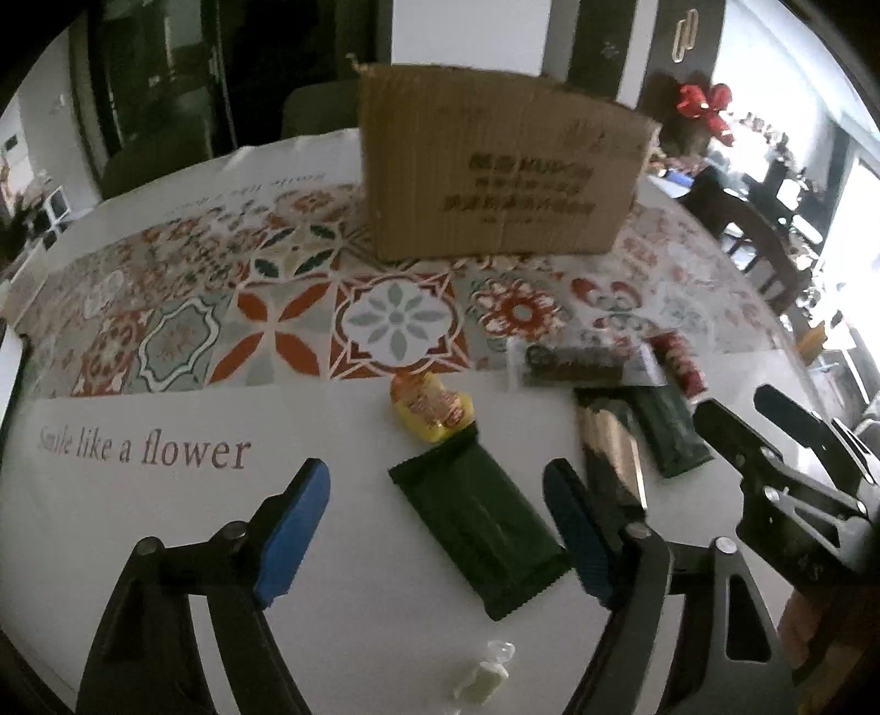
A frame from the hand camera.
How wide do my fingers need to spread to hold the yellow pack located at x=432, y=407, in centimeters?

About 3.1 cm.

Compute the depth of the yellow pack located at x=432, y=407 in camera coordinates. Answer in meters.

About 0.172 m.

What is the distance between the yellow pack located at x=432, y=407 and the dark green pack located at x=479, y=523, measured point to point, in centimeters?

About 6.2 cm.

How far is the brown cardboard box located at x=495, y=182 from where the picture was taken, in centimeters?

About 21.2 cm.

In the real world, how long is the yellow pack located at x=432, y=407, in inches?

About 1.8 in.

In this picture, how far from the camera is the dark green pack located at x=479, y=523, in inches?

About 5.8 in.

